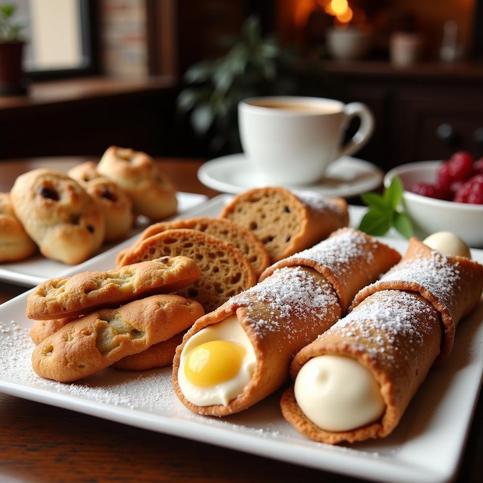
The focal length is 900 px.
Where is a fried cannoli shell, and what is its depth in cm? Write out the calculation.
Location: (270, 332)
Opposite edges: (192, 410), (323, 277)
Apparent span = √((323 − 192)² + (410 − 277)²) = 187 px
Physical span ≈ 8.8 cm
Distance = focal length × physical span / apparent span = 900 × 8.8 / 187 = 42.4 cm
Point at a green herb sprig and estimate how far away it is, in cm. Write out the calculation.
Location: (386, 212)
Opposite edges: (382, 234), (395, 176)
Apparent span = √((395 − 382)² + (234 − 176)²) = 59 px
Physical span ≈ 3.9 cm
Distance = focal length × physical span / apparent span = 900 × 3.9 / 59 = 59.5 cm
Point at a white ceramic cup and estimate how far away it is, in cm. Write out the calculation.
Location: (298, 136)
Opposite edges: (242, 141), (373, 128)
Apparent span = √((373 − 242)² + (141 − 128)²) = 132 px
Physical span ≈ 10.5 cm
Distance = focal length × physical span / apparent span = 900 × 10.5 / 132 = 71.6 cm
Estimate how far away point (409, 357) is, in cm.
40.5
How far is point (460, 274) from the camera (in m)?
0.47
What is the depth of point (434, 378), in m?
0.43
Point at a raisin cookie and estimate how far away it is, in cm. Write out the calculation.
Location: (58, 215)
Opposite edges: (20, 175), (93, 253)
Apparent span = √((93 − 20)² + (253 − 175)²) = 107 px
Physical span ≈ 6.5 cm
Distance = focal length × physical span / apparent span = 900 × 6.5 / 107 = 54.7 cm
